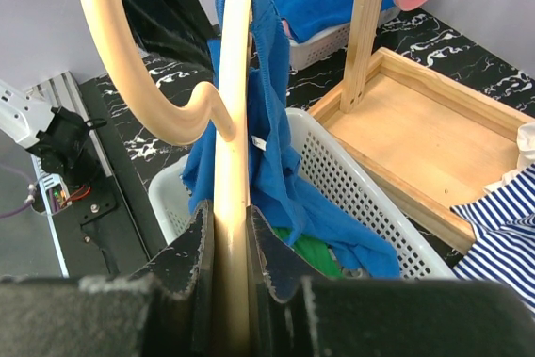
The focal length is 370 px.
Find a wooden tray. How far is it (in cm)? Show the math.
Position in the image: (431, 138)
Endpoints: (330, 91), (492, 182)
Apparent size = √((492 - 330)² + (182 - 91)²) = 186 px
True size ≈ 28.8 cm
Depth = focal length × true size / apparent size = 370 × 28.8 / 186 = 57.3 cm
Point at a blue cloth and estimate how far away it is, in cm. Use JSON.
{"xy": [372, 253], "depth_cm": 45.3}
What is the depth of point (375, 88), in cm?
69.2
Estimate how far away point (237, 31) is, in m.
0.174
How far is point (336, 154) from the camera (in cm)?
50.8
